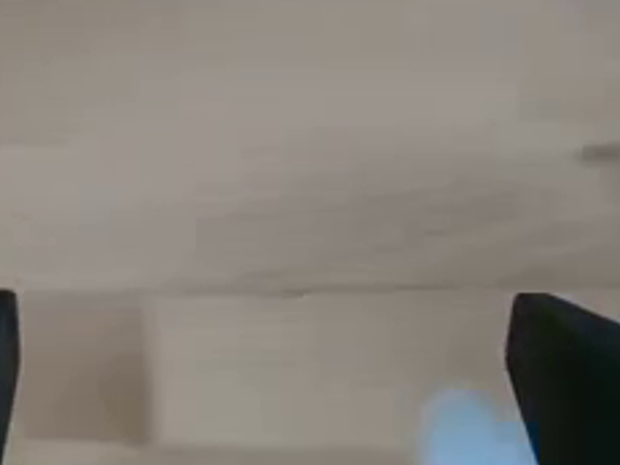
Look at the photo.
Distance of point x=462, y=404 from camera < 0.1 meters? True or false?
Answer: false
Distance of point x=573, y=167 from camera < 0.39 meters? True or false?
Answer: true
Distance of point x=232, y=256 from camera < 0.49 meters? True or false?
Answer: true
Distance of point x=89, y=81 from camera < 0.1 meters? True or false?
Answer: false
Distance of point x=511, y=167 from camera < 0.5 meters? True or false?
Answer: true
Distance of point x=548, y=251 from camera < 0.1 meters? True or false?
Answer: false
